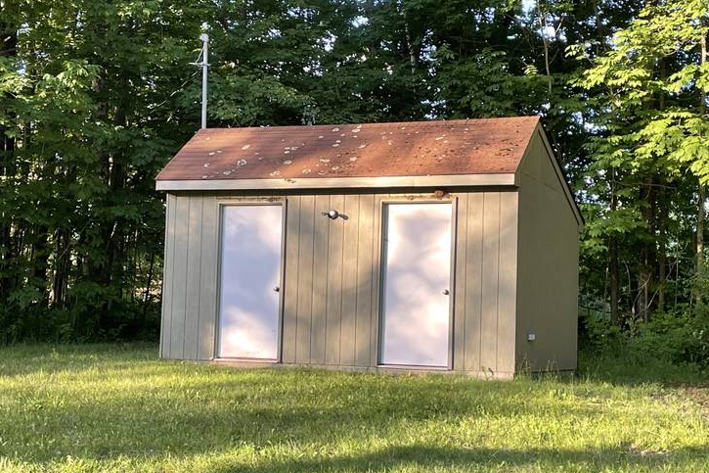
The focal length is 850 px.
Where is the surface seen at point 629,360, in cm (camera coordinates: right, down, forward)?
(428, 193, 1322)

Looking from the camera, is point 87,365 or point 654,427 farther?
point 87,365

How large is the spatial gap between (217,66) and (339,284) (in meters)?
8.74

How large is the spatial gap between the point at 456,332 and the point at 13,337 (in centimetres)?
802

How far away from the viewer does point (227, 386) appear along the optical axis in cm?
799

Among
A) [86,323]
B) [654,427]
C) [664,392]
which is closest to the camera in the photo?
[654,427]

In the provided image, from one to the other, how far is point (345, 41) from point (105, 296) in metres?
7.57

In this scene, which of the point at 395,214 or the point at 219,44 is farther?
the point at 219,44

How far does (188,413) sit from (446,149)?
15.3ft

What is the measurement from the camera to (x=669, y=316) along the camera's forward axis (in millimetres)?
14255

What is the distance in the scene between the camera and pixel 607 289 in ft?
55.4

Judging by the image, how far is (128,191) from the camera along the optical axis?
15.9 metres

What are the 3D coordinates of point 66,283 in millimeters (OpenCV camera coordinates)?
(-5726, 930, 16861)

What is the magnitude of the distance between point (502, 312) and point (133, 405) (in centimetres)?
411

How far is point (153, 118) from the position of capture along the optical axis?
666 inches

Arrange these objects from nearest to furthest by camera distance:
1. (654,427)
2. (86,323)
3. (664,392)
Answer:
(654,427) < (664,392) < (86,323)

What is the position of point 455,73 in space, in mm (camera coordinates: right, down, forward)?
(1996, -3217, 16705)

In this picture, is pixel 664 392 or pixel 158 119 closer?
pixel 664 392

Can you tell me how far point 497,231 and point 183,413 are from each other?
4177mm

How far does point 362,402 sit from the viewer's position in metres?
7.06

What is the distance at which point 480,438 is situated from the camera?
5857mm

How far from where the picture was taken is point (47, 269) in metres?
16.5

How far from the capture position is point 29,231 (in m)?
16.3
